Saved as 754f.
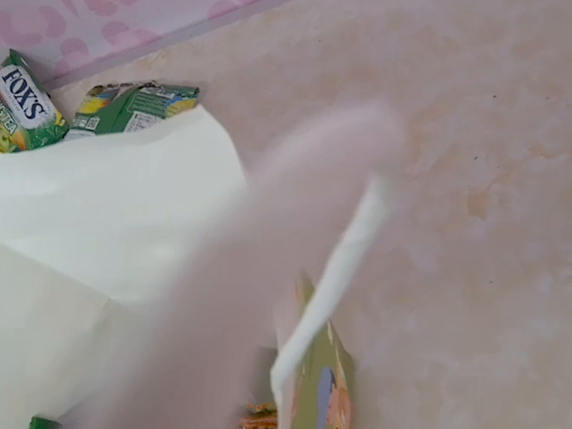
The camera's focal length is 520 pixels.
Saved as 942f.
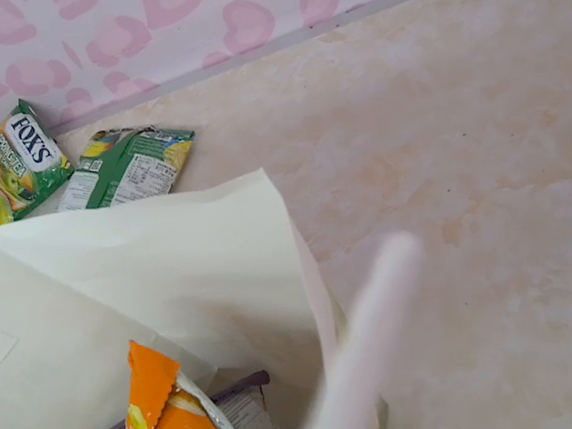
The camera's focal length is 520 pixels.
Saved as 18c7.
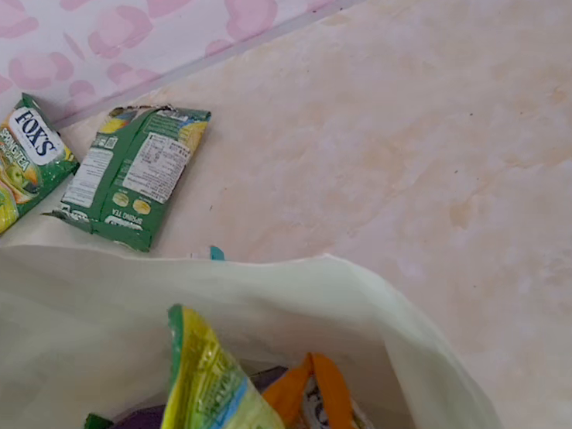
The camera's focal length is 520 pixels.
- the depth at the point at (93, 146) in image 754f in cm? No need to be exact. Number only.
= 15
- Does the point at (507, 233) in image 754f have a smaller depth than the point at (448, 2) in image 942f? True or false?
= true
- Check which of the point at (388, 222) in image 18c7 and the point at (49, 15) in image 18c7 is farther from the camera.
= point at (49, 15) in image 18c7
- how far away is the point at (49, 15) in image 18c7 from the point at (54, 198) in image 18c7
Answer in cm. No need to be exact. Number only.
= 18
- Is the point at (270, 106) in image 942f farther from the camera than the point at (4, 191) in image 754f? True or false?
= true
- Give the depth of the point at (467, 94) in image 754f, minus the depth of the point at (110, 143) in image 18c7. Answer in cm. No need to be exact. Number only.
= -8
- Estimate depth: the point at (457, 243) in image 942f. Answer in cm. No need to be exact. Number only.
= 41
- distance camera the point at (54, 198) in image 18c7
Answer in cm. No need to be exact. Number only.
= 55
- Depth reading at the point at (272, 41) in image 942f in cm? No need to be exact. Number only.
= 59
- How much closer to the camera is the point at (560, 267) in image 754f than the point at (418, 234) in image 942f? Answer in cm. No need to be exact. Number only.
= 7
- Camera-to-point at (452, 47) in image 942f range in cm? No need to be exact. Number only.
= 50
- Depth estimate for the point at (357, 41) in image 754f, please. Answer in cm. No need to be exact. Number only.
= 48
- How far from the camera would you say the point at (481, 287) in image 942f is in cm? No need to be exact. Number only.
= 39
